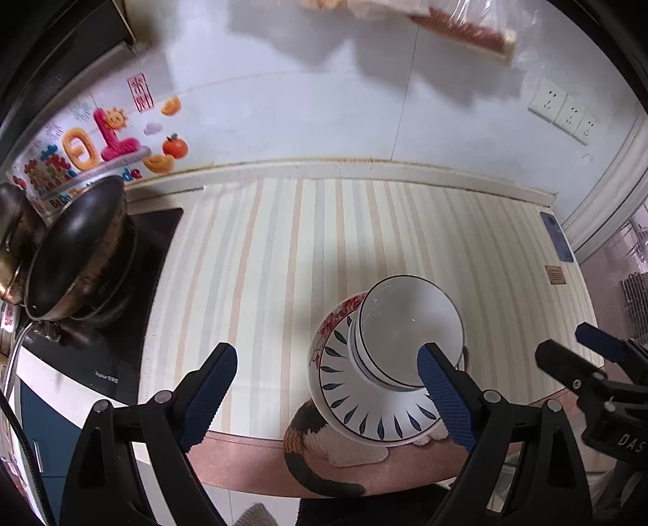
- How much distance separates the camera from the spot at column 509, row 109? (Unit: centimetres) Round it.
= 32
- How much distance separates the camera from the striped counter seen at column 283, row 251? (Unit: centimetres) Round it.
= 42
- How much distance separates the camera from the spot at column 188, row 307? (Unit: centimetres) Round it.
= 37
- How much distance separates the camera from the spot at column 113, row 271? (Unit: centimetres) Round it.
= 31
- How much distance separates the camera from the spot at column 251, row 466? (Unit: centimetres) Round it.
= 25
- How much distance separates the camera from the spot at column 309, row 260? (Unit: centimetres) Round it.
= 41
